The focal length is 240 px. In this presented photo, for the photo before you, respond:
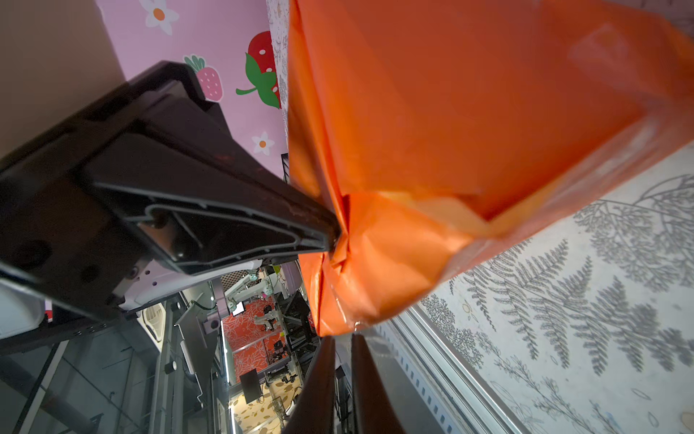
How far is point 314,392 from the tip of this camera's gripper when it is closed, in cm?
3.0

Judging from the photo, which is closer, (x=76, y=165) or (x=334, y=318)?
(x=76, y=165)

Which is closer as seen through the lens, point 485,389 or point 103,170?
point 103,170

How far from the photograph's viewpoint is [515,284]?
176 millimetres

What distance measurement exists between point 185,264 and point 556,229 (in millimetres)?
202

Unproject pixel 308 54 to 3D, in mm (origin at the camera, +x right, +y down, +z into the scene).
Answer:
(-9, -40, 66)

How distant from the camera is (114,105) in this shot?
0.318 feet

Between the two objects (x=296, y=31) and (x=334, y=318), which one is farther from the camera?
(x=334, y=318)

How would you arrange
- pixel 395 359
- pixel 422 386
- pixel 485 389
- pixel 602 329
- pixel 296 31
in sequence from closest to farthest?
1. pixel 296 31
2. pixel 602 329
3. pixel 485 389
4. pixel 422 386
5. pixel 395 359

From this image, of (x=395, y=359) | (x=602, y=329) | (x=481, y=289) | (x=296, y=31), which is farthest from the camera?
(x=395, y=359)

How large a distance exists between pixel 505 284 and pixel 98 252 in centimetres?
23.6

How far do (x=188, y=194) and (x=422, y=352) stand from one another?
1.074 ft

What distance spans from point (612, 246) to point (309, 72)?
0.542 feet

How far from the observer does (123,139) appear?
8.2 centimetres

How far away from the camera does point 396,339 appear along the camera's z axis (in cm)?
36.3

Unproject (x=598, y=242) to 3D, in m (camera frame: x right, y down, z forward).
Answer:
(0.135, 0.015, 0.128)

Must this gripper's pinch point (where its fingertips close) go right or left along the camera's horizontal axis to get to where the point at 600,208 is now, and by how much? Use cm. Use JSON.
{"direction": "right", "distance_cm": 13.1}

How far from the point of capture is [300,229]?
0.10 metres

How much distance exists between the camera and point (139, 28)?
1.610ft

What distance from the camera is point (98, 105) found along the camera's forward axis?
0.304ft

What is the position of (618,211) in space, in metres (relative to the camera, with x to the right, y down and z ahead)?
(0.134, -0.001, 0.118)

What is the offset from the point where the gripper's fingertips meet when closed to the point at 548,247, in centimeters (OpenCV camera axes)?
(12.7, -3.0, 5.5)

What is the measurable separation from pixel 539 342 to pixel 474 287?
0.174 ft

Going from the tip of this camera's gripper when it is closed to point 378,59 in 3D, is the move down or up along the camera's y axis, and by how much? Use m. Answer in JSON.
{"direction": "up", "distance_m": 0.084}

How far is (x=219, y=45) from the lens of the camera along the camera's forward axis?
0.56 metres

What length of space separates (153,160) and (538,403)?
0.28m

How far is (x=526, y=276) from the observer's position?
0.17 m
